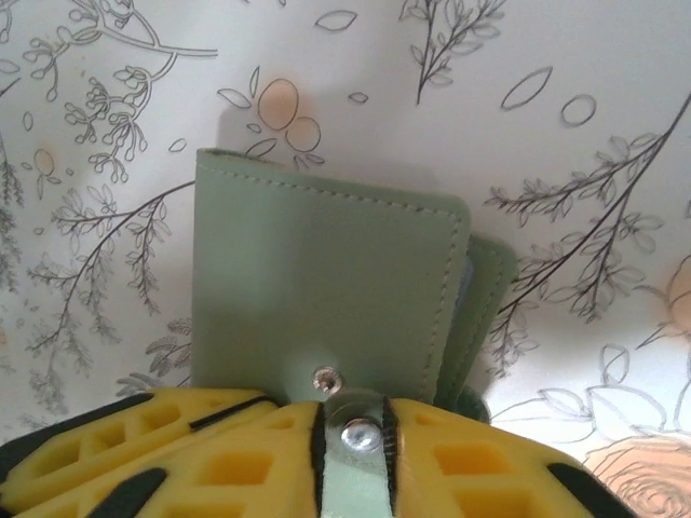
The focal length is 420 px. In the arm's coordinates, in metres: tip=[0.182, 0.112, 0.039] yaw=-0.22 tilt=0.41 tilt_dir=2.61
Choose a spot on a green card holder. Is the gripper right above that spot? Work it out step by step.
Green card holder: pixel (337, 274)
Going straight down, the gripper lands at: (361, 406)
Error right in the image ≈ -0.007 m
Error up in the image ≈ 0.030 m
Image right, in the arm's axes = (cos(yaw), sin(yaw)) = (cos(-0.22), sin(-0.22)) = (0.976, -0.218)
Image up, in the arm's axes = (-sin(yaw), cos(yaw)) = (0.218, 0.976)
Move = error right × image right + error up × image up = -0.007 × (0.976, -0.218) + 0.030 × (0.218, 0.976) = (0.000, 0.031) m
Target = tip + move = (0.182, 0.112) + (0.000, 0.031) = (0.182, 0.143) m
Length of the move = √(0.000² + 0.031²) = 0.031 m
Lined up (within 0.02 m)? 0.031 ≥ 0.02, so no
